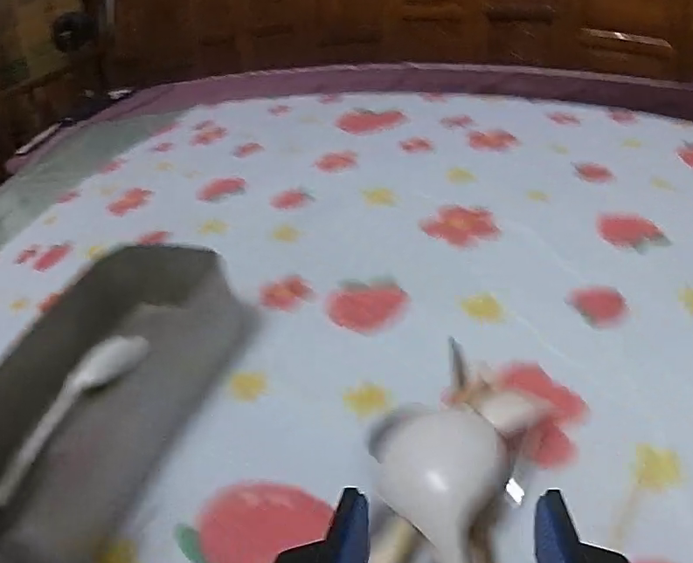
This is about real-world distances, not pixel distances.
Based on this photo, what's the distance between the point at (x=278, y=482) and the point at (x=552, y=65)? Round it.

Measured in 3D, the distance from the point at (x=278, y=482) to the point at (x=552, y=65) is 118cm.

What is the depth value of the point at (x=278, y=482)? Round it.

The point at (x=278, y=482) sits 24cm from the camera.

checking depth order, the point at (x=151, y=525) or the point at (x=57, y=21) nearer the camera?

For the point at (x=151, y=525) versus the point at (x=57, y=21), closer to the camera is the point at (x=151, y=525).

Now determine: the point at (x=552, y=65) or the point at (x=607, y=191), which is farther from the camera?

Of the point at (x=552, y=65) and the point at (x=607, y=191), the camera is farther from the point at (x=552, y=65).

In this image, is the point at (x=248, y=457) over 10cm away from the camera? Write 1 for yes and 0 for no.

1

I want to know how far the point at (x=539, y=110) is from the camera. Round it.

The camera's distance to the point at (x=539, y=110) comes out to 58cm.

Distance between the point at (x=539, y=110) and the point at (x=248, y=457) please
Round it.

The distance from the point at (x=539, y=110) to the point at (x=248, y=457) is 51cm.

I'd like to know the distance between the point at (x=607, y=191) and the point at (x=57, y=21). Round it.

Measured in 3D, the distance from the point at (x=607, y=191) to the point at (x=57, y=21) is 193cm.

